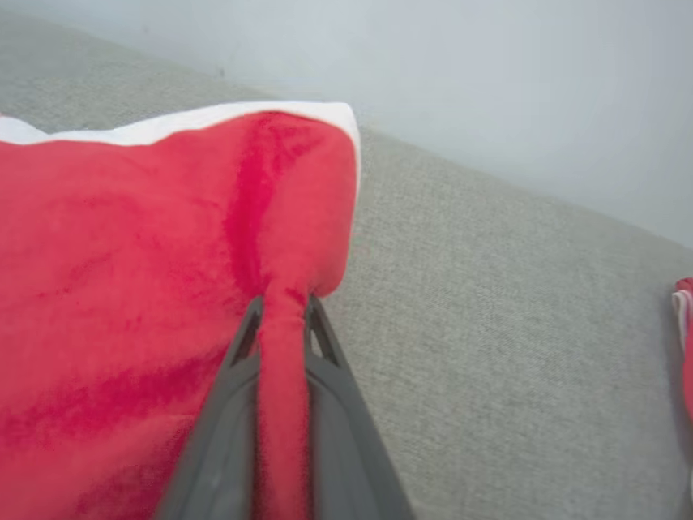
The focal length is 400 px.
Give an estimate of the distance between the point at (633, 449) and the point at (540, 385).
(A) 3.4 centimetres (B) 5.4 centimetres (C) 8.6 centimetres
(B) 5.4 centimetres
Is the gap between the camera and the point at (613, 29) smaller than 60 centimetres?
(A) No (B) Yes
(B) Yes
the depth at the point at (607, 451)?
(A) 20.2 centimetres (B) 42.8 centimetres
(A) 20.2 centimetres
camera distance: the point at (619, 508) less than the point at (433, 186)?
(A) No (B) Yes
(B) Yes
the point at (540, 385) or the point at (597, 508) nearer to camera
(A) the point at (540, 385) (B) the point at (597, 508)
(B) the point at (597, 508)
Quick sanity check: the point at (633, 449) more than 10 centimetres out from the camera?
(A) No (B) Yes
(B) Yes
